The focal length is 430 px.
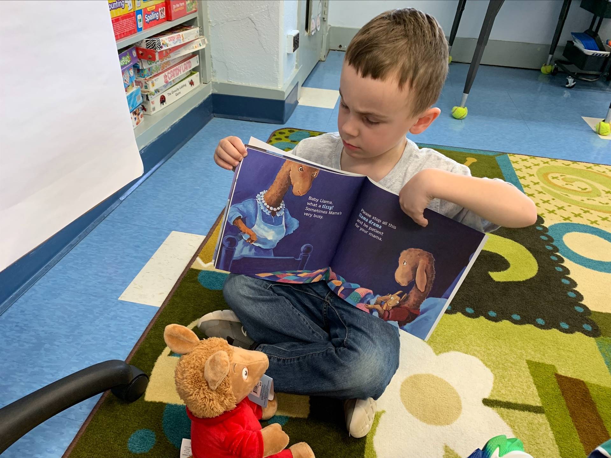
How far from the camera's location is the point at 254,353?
582 millimetres

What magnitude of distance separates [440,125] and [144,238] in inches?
54.5

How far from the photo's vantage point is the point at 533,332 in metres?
0.91

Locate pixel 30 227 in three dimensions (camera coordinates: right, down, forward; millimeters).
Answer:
(-238, -1, 371)

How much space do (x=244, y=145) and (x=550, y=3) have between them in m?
2.81

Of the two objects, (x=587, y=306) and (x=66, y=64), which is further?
(x=587, y=306)

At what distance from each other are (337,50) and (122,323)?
259 centimetres

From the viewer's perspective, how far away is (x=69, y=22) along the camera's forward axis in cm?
34

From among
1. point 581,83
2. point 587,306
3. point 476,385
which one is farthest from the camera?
point 581,83

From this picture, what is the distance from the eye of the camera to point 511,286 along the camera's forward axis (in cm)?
103

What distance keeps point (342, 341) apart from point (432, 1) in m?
2.65

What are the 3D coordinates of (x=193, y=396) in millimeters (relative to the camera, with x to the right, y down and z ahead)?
(-138, 207, 529)

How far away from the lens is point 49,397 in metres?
0.59

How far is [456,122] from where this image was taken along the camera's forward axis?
1.94 metres

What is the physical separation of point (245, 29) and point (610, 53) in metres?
1.97

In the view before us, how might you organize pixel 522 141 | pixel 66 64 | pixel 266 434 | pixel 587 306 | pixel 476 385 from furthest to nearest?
pixel 522 141 > pixel 587 306 > pixel 476 385 > pixel 266 434 > pixel 66 64

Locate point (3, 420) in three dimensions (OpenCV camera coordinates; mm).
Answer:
(-384, 243, 543)

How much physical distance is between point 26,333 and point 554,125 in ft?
7.00

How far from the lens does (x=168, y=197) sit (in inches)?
49.3

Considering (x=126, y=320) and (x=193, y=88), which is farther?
(x=193, y=88)

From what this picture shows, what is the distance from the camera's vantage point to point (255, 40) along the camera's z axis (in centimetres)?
159

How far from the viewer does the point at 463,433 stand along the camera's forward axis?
71cm

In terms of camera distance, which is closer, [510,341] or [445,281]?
[445,281]
